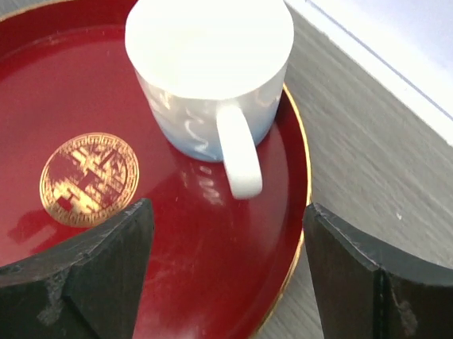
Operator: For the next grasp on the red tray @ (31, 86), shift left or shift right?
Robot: left
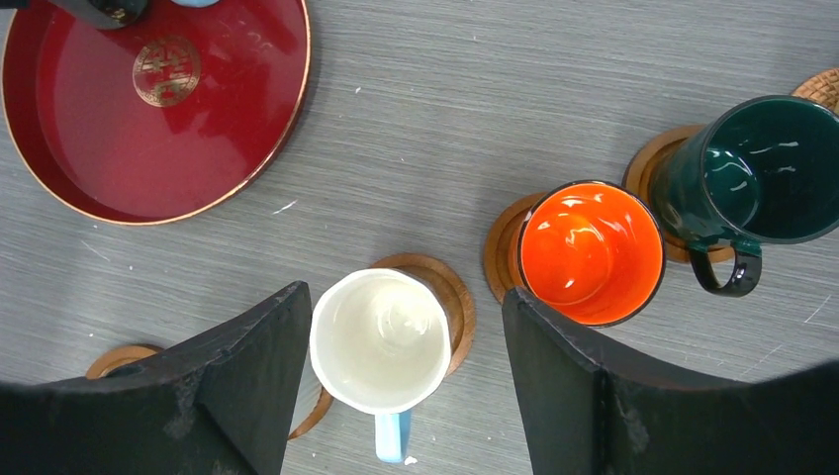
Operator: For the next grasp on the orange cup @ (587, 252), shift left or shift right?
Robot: right
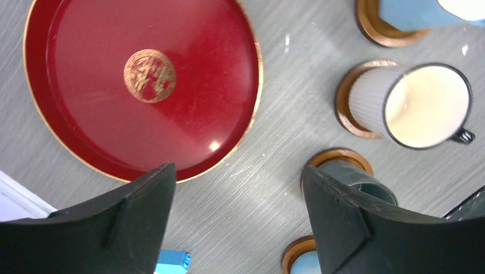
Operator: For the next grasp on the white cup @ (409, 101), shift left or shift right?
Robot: right
